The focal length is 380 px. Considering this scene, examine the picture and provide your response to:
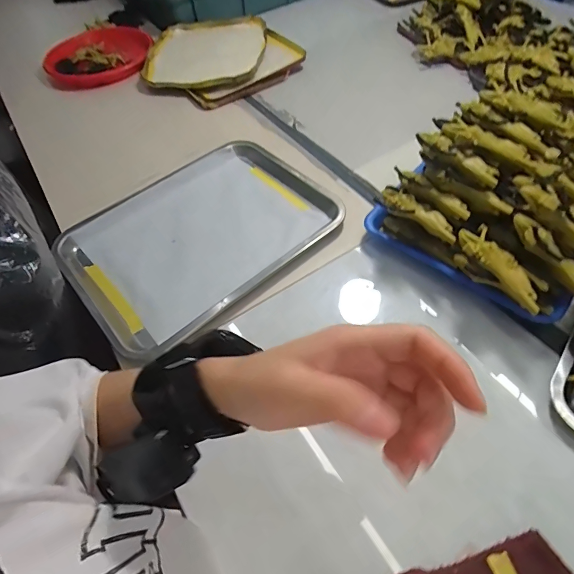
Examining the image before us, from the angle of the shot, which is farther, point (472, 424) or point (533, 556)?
point (472, 424)

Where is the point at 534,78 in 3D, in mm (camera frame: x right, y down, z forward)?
(416, -351, 643)

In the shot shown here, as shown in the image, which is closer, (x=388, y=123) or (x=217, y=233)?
(x=217, y=233)

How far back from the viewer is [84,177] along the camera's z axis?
100.0 cm

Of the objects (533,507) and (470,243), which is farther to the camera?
(470,243)

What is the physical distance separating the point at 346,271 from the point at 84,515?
37.7cm

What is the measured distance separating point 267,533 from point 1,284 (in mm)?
340

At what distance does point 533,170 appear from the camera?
424 millimetres

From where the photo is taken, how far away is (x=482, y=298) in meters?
0.462

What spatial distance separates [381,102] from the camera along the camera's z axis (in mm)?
956

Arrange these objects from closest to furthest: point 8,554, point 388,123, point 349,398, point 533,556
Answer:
1. point 349,398
2. point 8,554
3. point 533,556
4. point 388,123

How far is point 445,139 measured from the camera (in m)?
0.437

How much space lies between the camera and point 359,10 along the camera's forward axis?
1031mm

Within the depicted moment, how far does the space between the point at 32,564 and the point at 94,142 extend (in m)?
0.961

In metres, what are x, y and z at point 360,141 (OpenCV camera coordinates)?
(0.192, -0.380, 0.997)

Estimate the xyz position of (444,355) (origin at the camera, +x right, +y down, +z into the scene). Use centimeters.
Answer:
(7.0, 3.0, 16.9)

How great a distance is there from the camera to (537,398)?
0.386m

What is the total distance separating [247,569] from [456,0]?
3.166ft

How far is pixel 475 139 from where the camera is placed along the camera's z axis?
1.430 ft

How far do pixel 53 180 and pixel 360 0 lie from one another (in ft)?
3.045

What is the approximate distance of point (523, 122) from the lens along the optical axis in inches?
18.22

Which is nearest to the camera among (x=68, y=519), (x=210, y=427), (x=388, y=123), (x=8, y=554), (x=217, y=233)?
(x=8, y=554)

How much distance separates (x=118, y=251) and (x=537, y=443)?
53.3 centimetres
